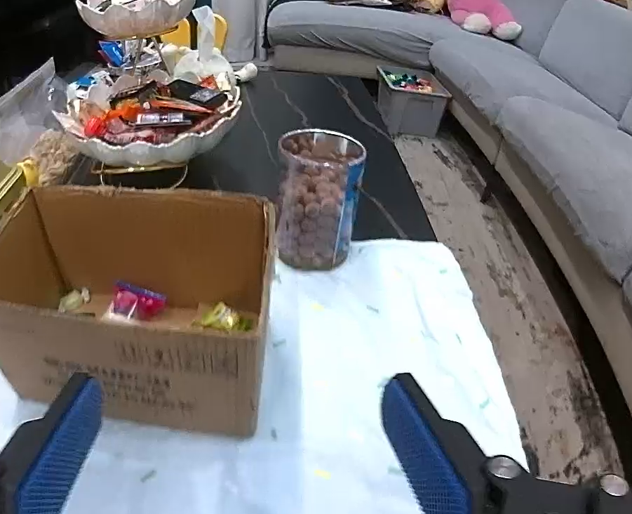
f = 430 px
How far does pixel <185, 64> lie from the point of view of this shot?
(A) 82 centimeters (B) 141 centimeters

A

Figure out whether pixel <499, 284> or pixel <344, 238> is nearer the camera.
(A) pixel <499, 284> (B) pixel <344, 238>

B

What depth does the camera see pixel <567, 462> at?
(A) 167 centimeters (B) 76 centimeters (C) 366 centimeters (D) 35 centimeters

B

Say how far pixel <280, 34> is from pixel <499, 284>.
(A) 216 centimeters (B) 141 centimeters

B

